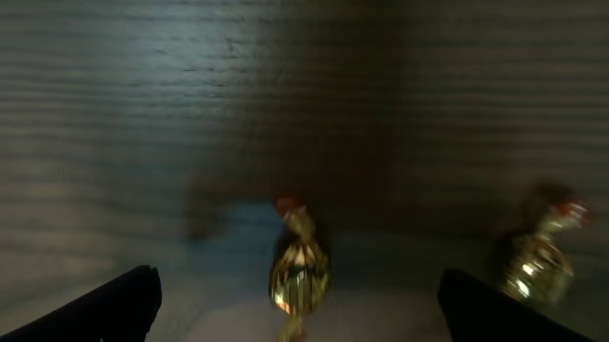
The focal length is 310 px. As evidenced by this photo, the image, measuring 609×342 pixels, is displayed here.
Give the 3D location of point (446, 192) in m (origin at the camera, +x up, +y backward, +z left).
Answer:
(-0.006, -0.105, -0.049)

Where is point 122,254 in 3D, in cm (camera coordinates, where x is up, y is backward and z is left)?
(-2.9, -11.3, 6.6)

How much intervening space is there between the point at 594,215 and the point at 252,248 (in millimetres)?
120

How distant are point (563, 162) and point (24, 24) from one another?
17.1 cm

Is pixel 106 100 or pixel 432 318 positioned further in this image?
pixel 432 318

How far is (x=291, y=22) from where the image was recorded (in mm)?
89

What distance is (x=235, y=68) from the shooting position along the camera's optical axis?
9.3 cm

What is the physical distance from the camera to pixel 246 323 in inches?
4.85

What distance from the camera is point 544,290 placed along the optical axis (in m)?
0.10

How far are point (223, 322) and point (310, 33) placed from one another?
110mm

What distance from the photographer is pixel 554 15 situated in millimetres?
88

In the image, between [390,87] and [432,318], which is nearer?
[390,87]

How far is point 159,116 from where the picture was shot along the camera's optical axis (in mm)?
97

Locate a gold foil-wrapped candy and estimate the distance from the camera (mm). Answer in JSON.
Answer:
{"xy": [297, 269], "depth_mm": 107}

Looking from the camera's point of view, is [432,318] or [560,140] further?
[432,318]

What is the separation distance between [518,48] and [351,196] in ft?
0.22

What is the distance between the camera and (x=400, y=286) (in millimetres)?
117

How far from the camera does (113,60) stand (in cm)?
9.2
